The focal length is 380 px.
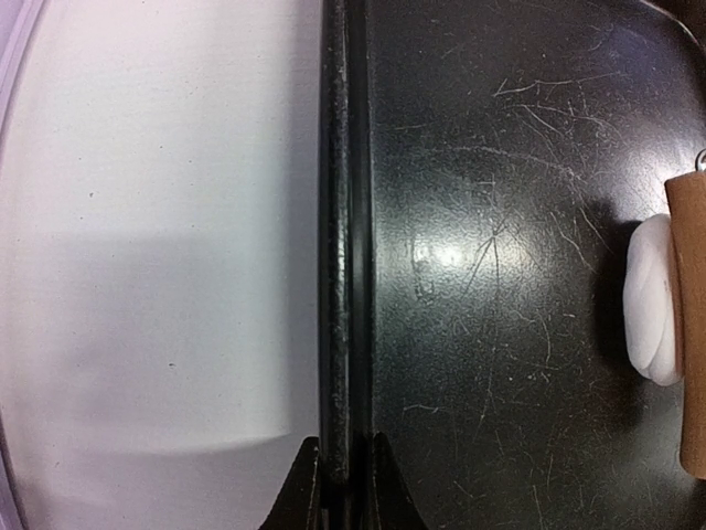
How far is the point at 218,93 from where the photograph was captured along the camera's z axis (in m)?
0.102

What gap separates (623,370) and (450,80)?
0.401 ft

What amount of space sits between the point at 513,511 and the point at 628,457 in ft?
0.189

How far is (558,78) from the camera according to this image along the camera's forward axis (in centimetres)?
11.5

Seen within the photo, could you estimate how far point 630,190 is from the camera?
11.4 centimetres

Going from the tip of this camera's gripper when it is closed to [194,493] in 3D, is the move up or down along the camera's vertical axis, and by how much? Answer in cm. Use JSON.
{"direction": "down", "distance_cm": 1.8}

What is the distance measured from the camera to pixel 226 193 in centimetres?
10.0

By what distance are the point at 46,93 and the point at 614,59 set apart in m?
0.231

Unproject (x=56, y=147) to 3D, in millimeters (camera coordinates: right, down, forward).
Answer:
(-95, -37, 96)

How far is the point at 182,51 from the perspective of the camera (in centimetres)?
10.2

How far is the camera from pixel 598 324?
10.9cm

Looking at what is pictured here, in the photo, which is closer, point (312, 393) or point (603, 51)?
point (312, 393)

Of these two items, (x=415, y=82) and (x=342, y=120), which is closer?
(x=342, y=120)

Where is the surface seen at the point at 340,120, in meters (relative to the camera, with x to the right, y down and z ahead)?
(0.000, -0.033, 0.085)

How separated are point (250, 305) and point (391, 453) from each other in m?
0.052

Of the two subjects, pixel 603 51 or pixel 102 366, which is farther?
pixel 603 51

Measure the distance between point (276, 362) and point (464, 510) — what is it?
80 mm

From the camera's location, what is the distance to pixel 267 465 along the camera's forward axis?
0.096 m

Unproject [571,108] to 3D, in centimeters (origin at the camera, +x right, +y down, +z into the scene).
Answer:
(8.6, -5.6, 11.4)

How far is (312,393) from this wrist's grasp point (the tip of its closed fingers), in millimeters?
18

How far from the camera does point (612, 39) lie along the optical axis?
12.1 centimetres

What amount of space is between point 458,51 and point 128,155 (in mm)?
113

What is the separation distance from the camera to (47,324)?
0.302 feet

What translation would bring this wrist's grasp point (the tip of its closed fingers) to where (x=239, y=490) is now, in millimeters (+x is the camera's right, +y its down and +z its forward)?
(-30, 16, 1)

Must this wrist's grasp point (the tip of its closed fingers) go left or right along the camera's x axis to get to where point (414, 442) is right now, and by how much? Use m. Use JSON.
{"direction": "right", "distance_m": 0.021}
